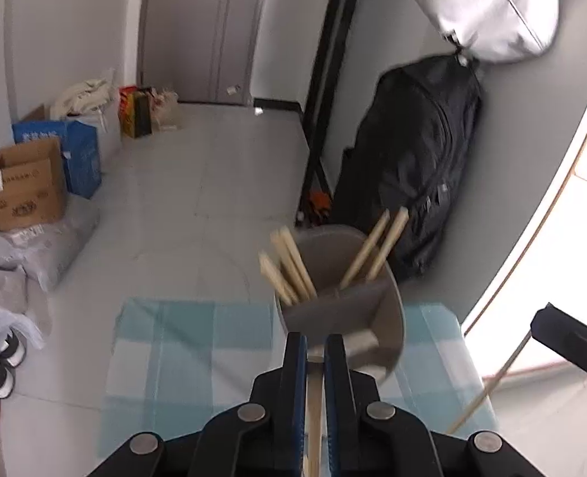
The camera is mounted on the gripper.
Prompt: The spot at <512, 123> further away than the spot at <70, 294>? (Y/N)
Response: N

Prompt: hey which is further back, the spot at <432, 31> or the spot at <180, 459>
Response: the spot at <432, 31>

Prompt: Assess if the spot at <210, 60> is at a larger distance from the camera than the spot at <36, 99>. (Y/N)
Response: Y

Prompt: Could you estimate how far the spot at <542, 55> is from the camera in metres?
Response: roughly 0.346 m

